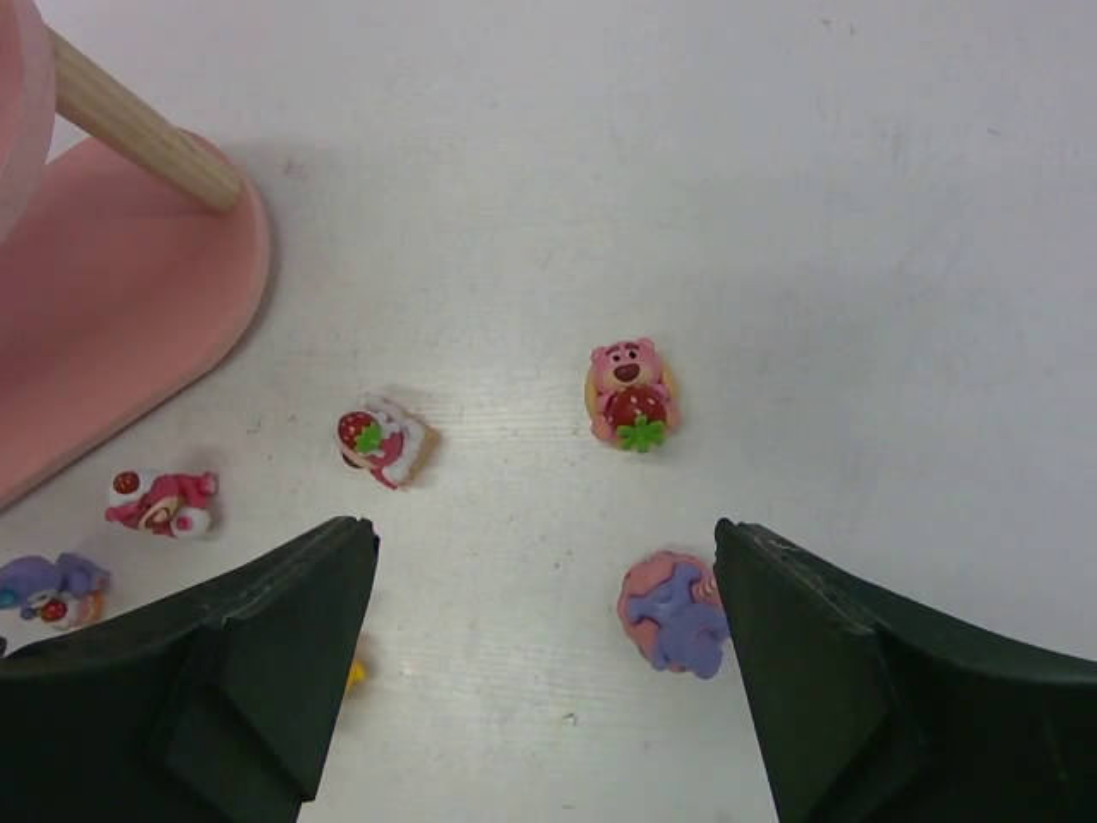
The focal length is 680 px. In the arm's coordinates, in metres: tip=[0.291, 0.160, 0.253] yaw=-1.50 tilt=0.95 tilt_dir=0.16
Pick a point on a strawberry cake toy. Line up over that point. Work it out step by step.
Strawberry cake toy: pixel (386, 441)
Going straight down, the gripper lands at: (593, 472)
Offset right in the image ≈ -0.109 m
Offset up in the image ≈ 0.018 m
Image right, in the arm's axes = (cos(yaw), sin(yaw)) = (cos(-1.50), sin(-1.50)) = (0.071, -0.997)
Image up, in the arm's axes = (-sin(yaw), cos(yaw)) = (0.997, 0.071)
Move = offset right * image right + offset up * image up = -0.109 * (0.071, -0.997) + 0.018 * (0.997, 0.071) = (0.010, 0.110) m
Target = tip + move = (0.291, 0.160) + (0.010, 0.110) = (0.301, 0.270) m
Length of the move = sqrt(0.010^2 + 0.110^2) = 0.110 m
Lined up before moving (within 0.02 m)? 0.110 >= 0.02, so no
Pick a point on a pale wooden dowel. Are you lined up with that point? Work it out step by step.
Pale wooden dowel: pixel (96, 103)
Going straight down, the gripper lands at: (593, 472)
Offset right in the image ≈ -0.224 m
Offset up in the image ≈ 0.174 m
Image right, in the arm's axes = (cos(yaw), sin(yaw)) = (cos(-1.50), sin(-1.50)) = (0.071, -0.997)
Image up, in the arm's axes = (-sin(yaw), cos(yaw)) = (0.997, 0.071)
Move = offset right * image right + offset up * image up = -0.224 * (0.071, -0.997) + 0.174 * (0.997, 0.071) = (0.158, 0.236) m
Target = tip + move = (0.291, 0.160) + (0.158, 0.236) = (0.449, 0.396) m
Length of the move = sqrt(0.158^2 + 0.236^2) = 0.284 m
Lined up (within 0.02 m)? 0.284 >= 0.02, so no
